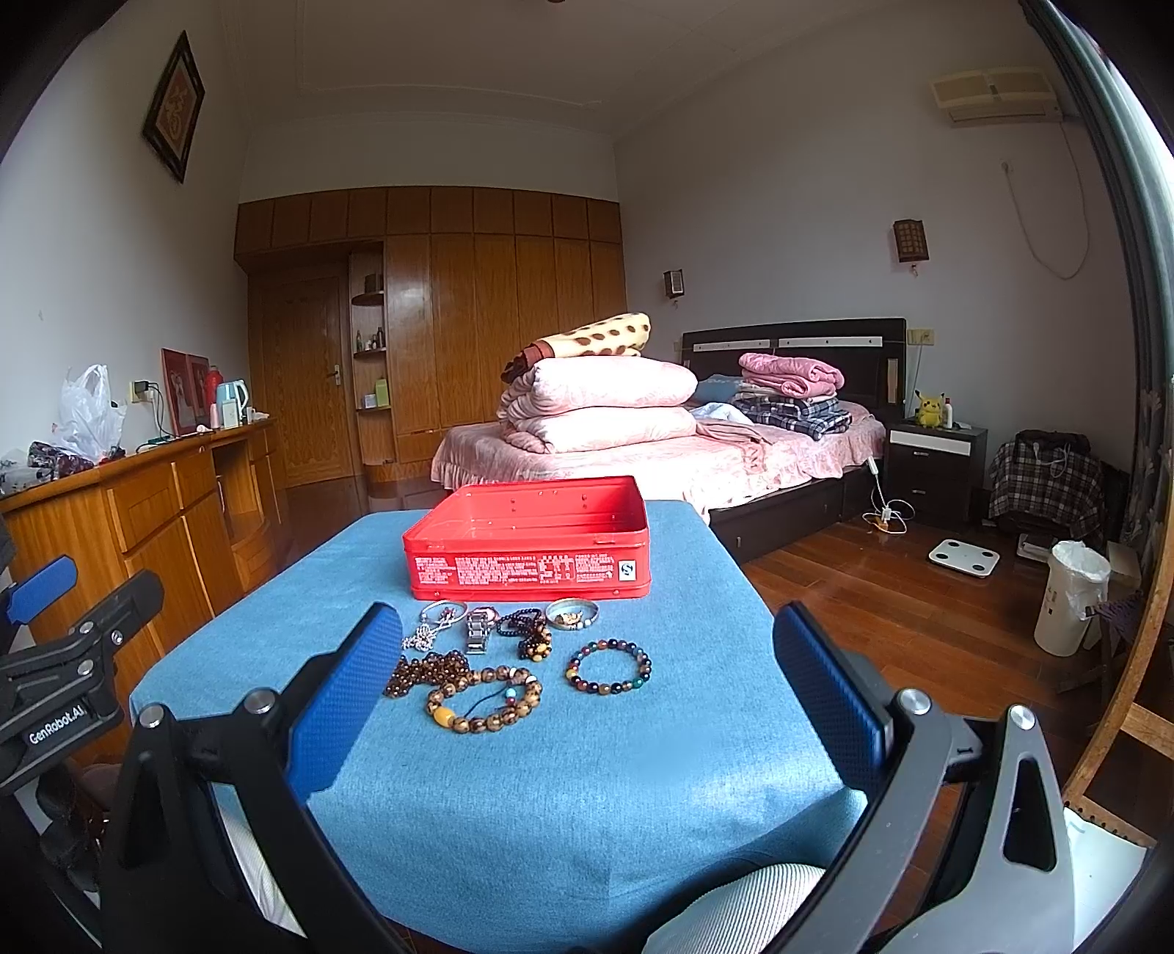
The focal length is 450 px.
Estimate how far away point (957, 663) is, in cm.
83.4
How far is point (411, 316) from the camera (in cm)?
332.2
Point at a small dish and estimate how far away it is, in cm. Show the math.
Position in the image: (573, 613)
Edge pixels: (545, 614), (598, 614)
Size in pixels = 598 - 545 = 53 px
Real size ≈ 4.9 cm
Distance from the camera = focal length · real size / size in pixels = 450 · 4.9 / 53 = 41.6 cm
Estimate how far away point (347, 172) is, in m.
2.765
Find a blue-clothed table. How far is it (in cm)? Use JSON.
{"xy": [573, 793], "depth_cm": 20.4}
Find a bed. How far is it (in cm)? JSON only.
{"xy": [661, 448], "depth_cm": 153.7}
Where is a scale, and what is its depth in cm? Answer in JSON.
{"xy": [963, 558], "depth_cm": 131.0}
